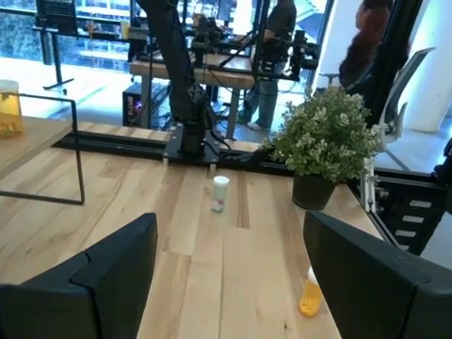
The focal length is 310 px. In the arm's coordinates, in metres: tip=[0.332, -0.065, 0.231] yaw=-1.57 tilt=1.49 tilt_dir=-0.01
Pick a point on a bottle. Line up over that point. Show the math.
Bottle: at (309, 304)
Spot straight below the gripper: below the picture
Error right in the picture ≈ 0.145 m
Error up in the picture ≈ 0.175 m
Picture right, in the arm's axes = (cos(yaw), sin(yaw)) = (cos(-1.57), sin(-1.57)) = (0.001, -1.000)
Picture up, in the arm's axes = (-sin(yaw), cos(yaw)) = (1.000, 0.001)
Move = error right × picture right + error up × picture up = 0.145 × (0.001, -1.000) + 0.175 × (1.000, 0.001) = (0.175, -0.145) m
New position = tip + move = (0.332, -0.065) + (0.175, -0.145) = (0.507, -0.210) m
Length of the move = √(0.175² + (-0.145)²) = 0.227 m
Already lined up (within 0.02 m)? 0.227 ≥ 0.02, so no
